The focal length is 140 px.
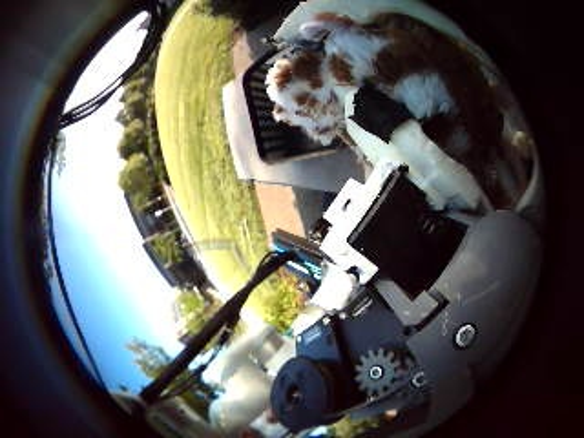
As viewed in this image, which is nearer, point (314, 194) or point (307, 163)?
point (307, 163)

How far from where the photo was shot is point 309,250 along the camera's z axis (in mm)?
451

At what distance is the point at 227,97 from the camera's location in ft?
1.905

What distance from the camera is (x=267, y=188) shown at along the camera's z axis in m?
1.583

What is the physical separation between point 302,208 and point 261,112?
103.5 centimetres

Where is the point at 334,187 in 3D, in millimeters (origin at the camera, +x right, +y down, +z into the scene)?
(163, -105, 496)

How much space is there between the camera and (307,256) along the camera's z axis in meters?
0.470

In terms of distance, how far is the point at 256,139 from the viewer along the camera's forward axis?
42.4 cm

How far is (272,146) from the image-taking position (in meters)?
0.476

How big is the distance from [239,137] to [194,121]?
2.641m

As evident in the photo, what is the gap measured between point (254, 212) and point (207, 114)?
183.1 cm

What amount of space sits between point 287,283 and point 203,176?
289.6cm

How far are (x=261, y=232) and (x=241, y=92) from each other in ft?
6.010

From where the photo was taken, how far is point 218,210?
3040 millimetres

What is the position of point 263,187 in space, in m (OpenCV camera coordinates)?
(-0.323, -0.337, 1.611)

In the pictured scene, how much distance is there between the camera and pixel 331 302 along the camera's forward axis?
1.175 ft

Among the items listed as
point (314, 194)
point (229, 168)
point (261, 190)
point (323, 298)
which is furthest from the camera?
point (229, 168)

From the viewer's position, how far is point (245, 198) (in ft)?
6.370

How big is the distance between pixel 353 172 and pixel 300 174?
0.713ft

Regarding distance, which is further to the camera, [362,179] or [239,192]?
[239,192]

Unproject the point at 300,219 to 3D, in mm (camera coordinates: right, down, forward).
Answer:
(100, 49, 1473)

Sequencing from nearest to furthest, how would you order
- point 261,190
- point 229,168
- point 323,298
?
1. point 323,298
2. point 261,190
3. point 229,168

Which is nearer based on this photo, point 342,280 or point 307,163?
point 342,280
